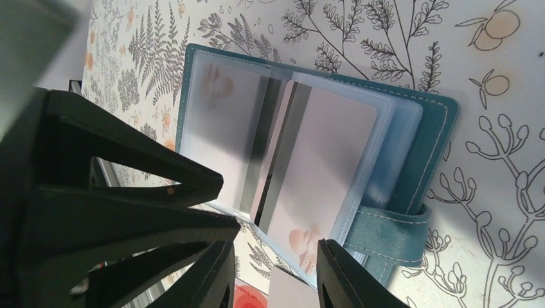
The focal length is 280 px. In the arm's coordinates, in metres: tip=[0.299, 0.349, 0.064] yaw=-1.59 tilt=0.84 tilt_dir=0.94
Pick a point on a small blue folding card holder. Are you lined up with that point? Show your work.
Small blue folding card holder: at (389, 229)
Spot straight below the gripper: (338, 231)
Offset right in the image ≈ 0.022 m
Offset up in the image ≈ 0.004 m
Image right, in the arm's axes = (cos(yaw), sin(yaw)) = (cos(-1.59), sin(-1.59)) = (-0.019, -1.000)
Image up, in the arm's axes = (-sin(yaw), cos(yaw)) = (1.000, -0.019)
Move = offset right * image right + offset up * image up = 0.022 * (-0.019, -1.000) + 0.004 * (1.000, -0.019) = (0.004, -0.022) m
Target = tip + move = (0.299, 0.349) + (0.004, -0.022) = (0.303, 0.327) m
Length of the move = sqrt(0.004^2 + (-0.022)^2) = 0.022 m
Lined up (within 0.02 m)? 0.022 >= 0.02, so no
